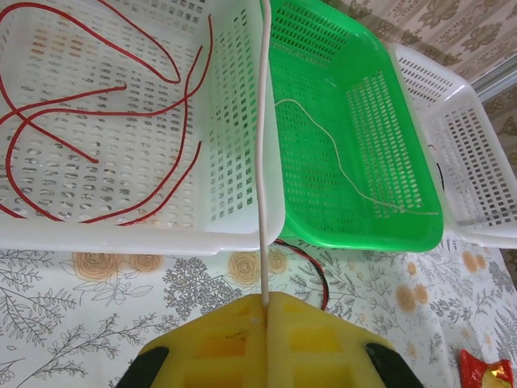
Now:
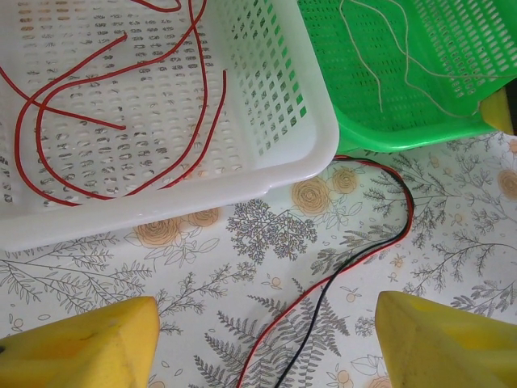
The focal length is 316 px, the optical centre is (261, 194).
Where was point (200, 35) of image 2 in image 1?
[188, 107]
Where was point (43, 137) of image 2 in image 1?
[14, 147]
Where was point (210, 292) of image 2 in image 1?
[128, 337]
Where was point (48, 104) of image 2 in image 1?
[32, 120]
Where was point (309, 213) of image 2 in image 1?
[240, 283]
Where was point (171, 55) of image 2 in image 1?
[159, 115]
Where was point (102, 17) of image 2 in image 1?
[109, 65]
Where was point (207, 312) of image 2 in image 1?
[119, 358]
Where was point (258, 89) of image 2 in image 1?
[226, 166]
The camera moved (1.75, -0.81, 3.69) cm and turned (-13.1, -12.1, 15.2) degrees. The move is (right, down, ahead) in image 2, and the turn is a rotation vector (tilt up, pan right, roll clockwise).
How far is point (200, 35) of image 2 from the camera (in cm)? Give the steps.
Same point in image 1: (188, 107)
Lens distortion: small
Without the rotation = (188, 107) rotated by (13.1, 12.1, -15.2) degrees = (221, 43)
Parallax in x = 221 - 200 = 21 px
Pixels from centre = 221 - 261 = -40 px
Depth = (focal length * move right - pixels from centre * move ahead) / parallax = (316 * 1.75 - (-40) * 3.69) / 21 = (553 - (-147.6)) / 21 = 700.6 / 21 = 33.4 cm
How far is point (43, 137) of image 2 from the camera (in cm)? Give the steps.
Same point in image 1: (14, 147)
Lens distortion: small
Without the rotation = (14, 147) rotated by (13.1, 12.1, -15.2) degrees = (89, 135)
Parallax in x = 89 - 43 = 46 px
Pixels from centre = 89 - 261 = -172 px
Depth = (focal length * move right - pixels from centre * move ahead) / parallax = (316 * 1.75 - (-172) * 3.69) / 46 = (553 - (-634.68)) / 46 = 1187.68 / 46 = 25.8 cm
